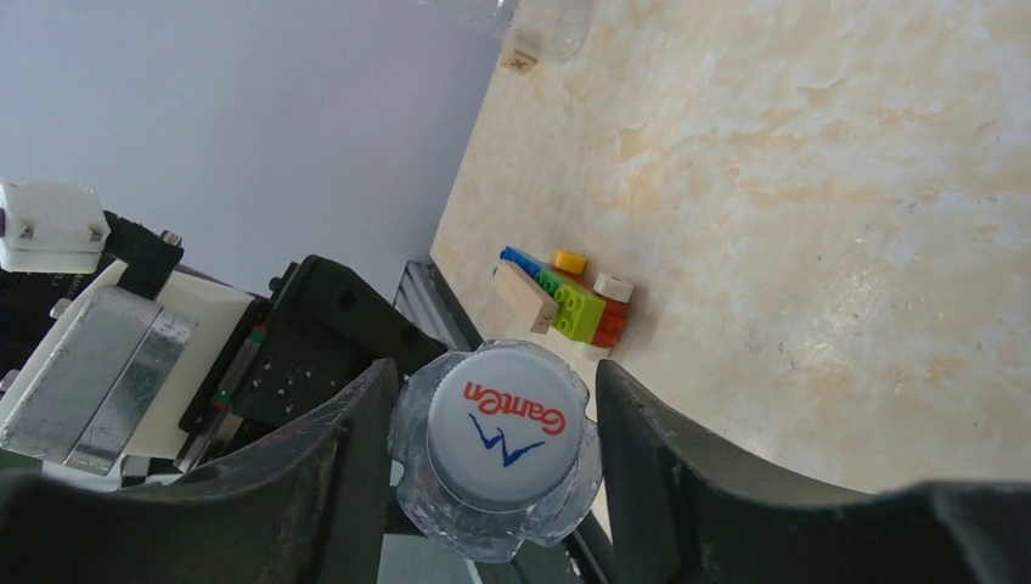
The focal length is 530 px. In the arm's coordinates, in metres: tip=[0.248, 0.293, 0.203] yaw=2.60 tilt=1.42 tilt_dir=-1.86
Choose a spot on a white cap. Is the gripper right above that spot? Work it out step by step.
White cap: pixel (506, 413)
Where the gripper would land: (845, 428)
Offset right in the picture ≈ 0.027 m (measured parallel to the ground, though from here the point appears left of the landing spot)
Offset up in the picture ≈ -0.019 m (measured parallel to the ground, though from here the point appears above the landing spot)
Picture right, in the arm's axes = (cos(yaw), sin(yaw)) = (cos(2.60), sin(2.60)) = (-0.857, 0.516)
Picture up, in the arm's axes = (-sin(yaw), cos(yaw)) = (-0.516, -0.857)
Move = offset right × picture right + offset up × picture up = 0.027 × (-0.857, 0.516) + (-0.019) × (-0.516, -0.857) = (-0.013, 0.030) m
New position = tip + move = (0.248, 0.293) + (-0.013, 0.030) = (0.235, 0.323) m
Distance to move = √((-0.013)² + 0.030²) = 0.033 m
Lined up (within 0.02 m)? 0.033 ≥ 0.02, so no
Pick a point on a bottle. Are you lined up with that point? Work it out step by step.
Bottle: pixel (495, 447)
Where the gripper would land: (845, 428)
Offset right in the picture ≈ 0.024 m (measured parallel to the ground, though from here the point appears left of the landing spot)
Offset up in the picture ≈ -0.026 m
Picture right, in the arm's axes = (cos(yaw), sin(yaw)) = (cos(2.60), sin(2.60)) = (-0.857, 0.516)
Picture up, in the arm's axes = (-sin(yaw), cos(yaw)) = (-0.516, -0.857)
Move = offset right × picture right + offset up × picture up = 0.024 × (-0.857, 0.516) + (-0.026) × (-0.516, -0.857) = (-0.007, 0.035) m
New position = tip + move = (0.248, 0.293) + (-0.007, 0.035) = (0.241, 0.328) m
Distance to move = √((-0.007)² + 0.035²) = 0.036 m
Lined up (within 0.02 m)? 0.036 ≥ 0.02, so no
